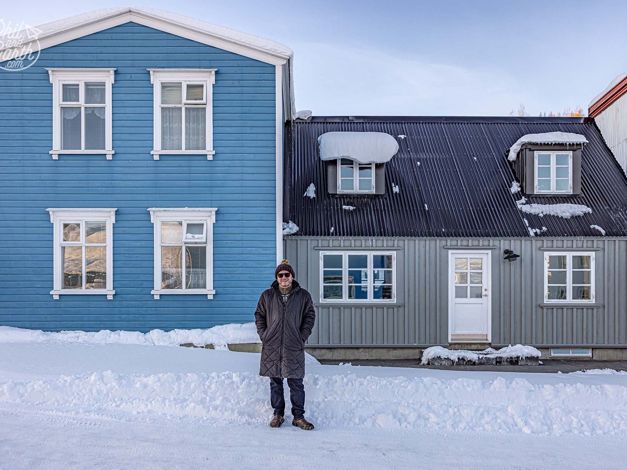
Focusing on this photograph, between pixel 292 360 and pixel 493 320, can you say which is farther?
pixel 493 320

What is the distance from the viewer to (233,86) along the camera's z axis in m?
9.37

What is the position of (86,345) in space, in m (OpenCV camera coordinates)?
(-4.20, 2.04, 8.39)

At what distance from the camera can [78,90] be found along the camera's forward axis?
942 centimetres

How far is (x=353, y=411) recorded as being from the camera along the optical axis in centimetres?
533

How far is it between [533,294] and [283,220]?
19.7 feet

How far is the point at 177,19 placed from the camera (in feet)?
30.3

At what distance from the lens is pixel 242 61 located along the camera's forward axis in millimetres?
9388

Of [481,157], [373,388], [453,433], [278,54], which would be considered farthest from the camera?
[481,157]

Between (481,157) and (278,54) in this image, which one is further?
(481,157)

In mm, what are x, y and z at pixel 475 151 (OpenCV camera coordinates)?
(4570, -2344, 12658)

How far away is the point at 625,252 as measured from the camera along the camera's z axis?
10355 mm

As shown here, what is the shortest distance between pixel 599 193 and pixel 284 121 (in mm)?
8488

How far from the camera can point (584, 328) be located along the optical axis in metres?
10.4

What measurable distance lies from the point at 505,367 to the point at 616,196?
545 cm

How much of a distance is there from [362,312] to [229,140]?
15.8ft

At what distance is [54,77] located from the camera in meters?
9.35

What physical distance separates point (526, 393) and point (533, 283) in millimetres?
5240

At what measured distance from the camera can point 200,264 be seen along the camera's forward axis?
30.9 feet

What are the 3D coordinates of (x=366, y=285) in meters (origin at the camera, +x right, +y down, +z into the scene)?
(1.23, 1.18, 10.44)

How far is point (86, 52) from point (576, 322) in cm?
1226

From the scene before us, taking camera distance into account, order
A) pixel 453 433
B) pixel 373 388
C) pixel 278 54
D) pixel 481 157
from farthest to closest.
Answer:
pixel 481 157, pixel 278 54, pixel 373 388, pixel 453 433

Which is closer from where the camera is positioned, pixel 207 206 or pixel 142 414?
pixel 142 414
